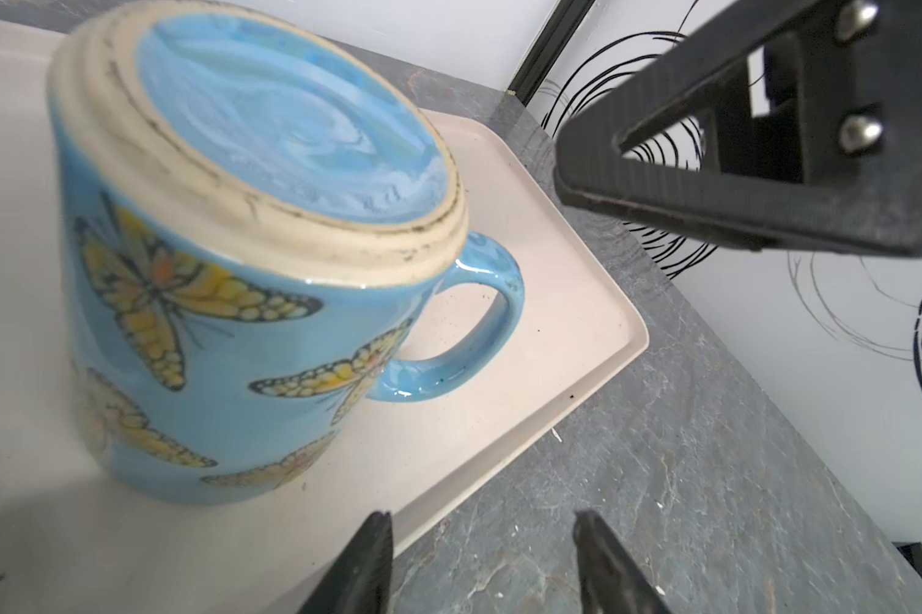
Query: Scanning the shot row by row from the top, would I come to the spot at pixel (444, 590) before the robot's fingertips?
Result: No.
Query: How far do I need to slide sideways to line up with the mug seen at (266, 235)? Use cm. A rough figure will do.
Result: Left 3 cm.
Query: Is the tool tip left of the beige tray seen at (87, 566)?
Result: No.
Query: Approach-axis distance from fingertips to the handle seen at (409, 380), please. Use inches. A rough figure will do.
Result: 2 in.
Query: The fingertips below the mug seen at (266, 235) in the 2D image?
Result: Yes.
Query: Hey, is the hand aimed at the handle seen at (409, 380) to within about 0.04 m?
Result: Yes.
